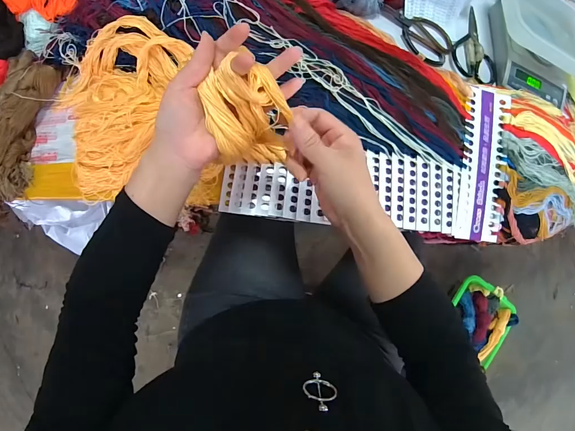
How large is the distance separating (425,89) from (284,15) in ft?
0.80

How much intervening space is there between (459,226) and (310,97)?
0.29 m

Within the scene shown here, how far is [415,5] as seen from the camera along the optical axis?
0.55m

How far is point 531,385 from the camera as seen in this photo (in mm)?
1281

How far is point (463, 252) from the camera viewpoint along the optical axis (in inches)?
47.57

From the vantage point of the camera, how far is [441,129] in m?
0.46

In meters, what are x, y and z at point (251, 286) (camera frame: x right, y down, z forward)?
(-0.062, 0.122, 0.582)

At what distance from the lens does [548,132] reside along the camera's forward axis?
46.4cm

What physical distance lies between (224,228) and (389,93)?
1.186ft

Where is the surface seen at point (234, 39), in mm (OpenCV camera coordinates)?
(-45, -146, 256)

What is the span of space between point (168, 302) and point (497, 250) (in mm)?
1303

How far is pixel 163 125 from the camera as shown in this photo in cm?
29.1

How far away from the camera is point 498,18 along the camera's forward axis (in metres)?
0.59

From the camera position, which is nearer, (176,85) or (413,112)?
(176,85)

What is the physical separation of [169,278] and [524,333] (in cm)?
158.4

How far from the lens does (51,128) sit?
493mm

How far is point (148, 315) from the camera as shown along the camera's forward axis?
3.641 ft

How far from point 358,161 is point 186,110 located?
160 mm

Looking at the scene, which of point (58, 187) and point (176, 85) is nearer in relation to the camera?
point (176, 85)

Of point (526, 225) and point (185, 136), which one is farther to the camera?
point (526, 225)

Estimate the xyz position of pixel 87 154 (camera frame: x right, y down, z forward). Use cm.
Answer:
(-30.5, -9.4, 45.6)
